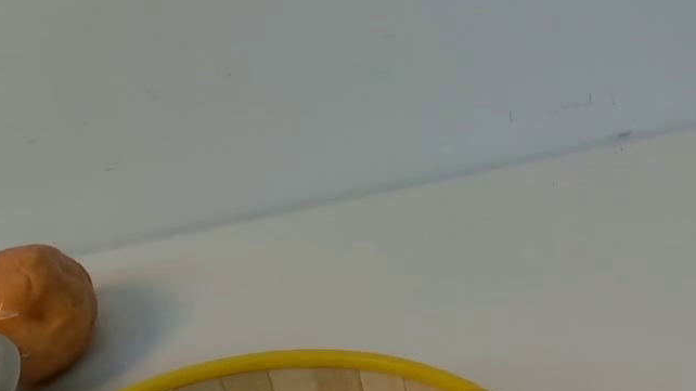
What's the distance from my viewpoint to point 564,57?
59.2 centimetres.
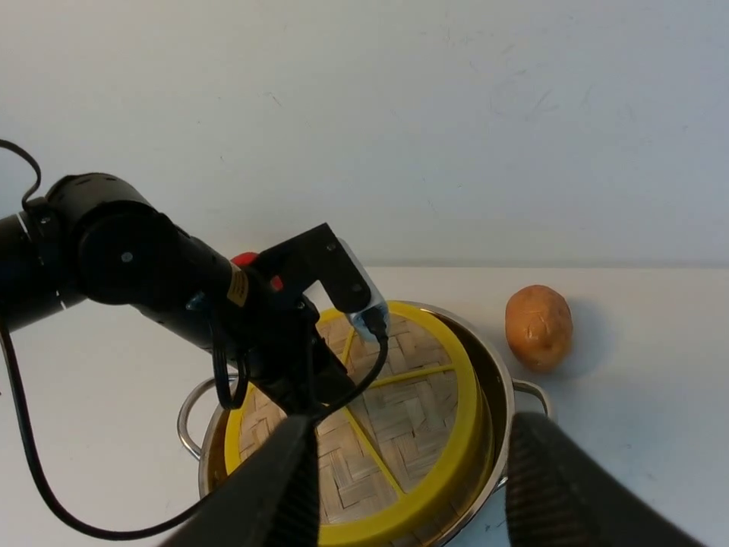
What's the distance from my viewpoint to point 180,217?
89.2 centimetres.
